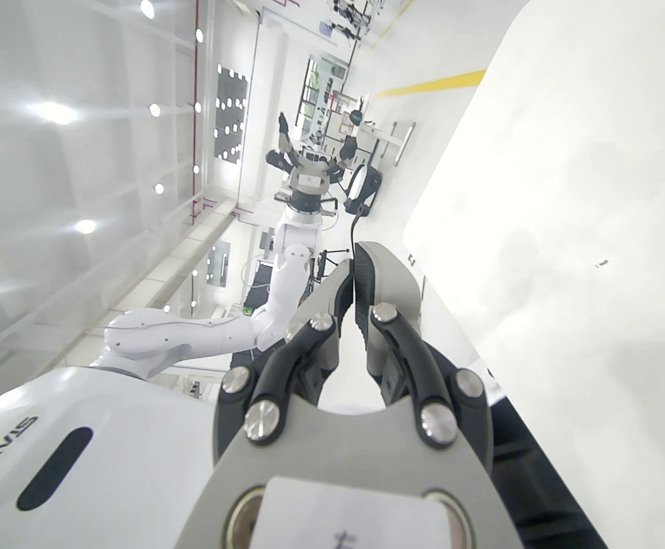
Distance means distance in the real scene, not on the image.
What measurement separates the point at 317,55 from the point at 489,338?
8.391m

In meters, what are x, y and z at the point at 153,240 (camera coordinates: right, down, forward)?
(-5.090, -0.423, 5.909)

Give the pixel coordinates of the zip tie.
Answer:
(355,222)

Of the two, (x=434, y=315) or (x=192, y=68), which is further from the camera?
(x=192, y=68)

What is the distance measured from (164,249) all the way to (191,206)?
151.2 cm

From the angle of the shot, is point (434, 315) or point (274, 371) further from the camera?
point (434, 315)

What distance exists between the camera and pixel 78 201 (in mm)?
4068

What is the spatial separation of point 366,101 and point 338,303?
110.42 inches

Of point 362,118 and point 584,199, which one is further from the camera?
point 362,118

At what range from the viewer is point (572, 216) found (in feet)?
1.012

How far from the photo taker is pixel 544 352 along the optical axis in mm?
301

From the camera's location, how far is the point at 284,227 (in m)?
0.465

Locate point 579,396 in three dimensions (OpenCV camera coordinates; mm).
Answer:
(254, 156, 258)

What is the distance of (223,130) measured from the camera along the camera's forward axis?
7.033 m

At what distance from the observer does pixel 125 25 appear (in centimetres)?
416.1

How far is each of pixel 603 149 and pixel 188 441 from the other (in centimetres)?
67.5

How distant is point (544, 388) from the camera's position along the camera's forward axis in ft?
0.955

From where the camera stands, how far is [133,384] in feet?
1.151
